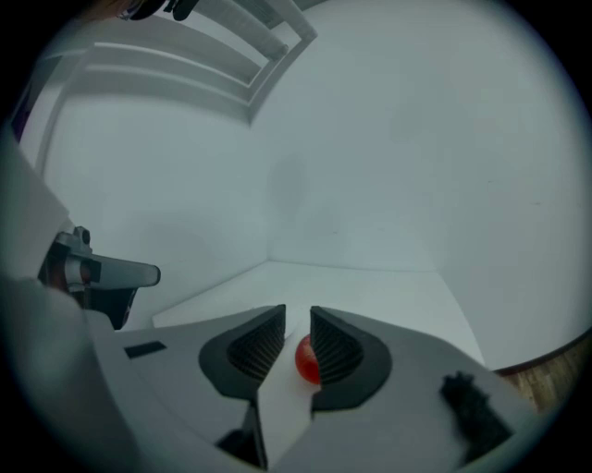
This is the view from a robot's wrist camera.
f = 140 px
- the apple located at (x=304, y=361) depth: 152 mm
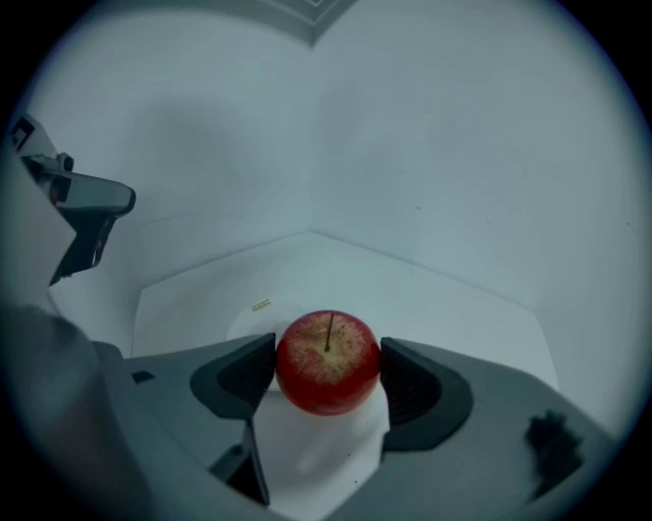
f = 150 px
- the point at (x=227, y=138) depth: 316 mm
